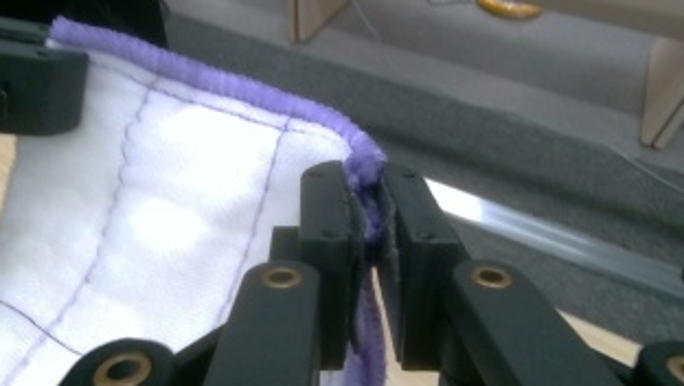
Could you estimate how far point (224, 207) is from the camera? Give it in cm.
13.0 centimetres
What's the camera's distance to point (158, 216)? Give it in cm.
14.1 centimetres
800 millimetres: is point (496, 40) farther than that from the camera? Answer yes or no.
Yes
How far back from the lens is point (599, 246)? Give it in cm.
117.3 centimetres
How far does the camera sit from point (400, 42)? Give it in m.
1.739 metres
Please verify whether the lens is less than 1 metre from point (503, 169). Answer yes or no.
No
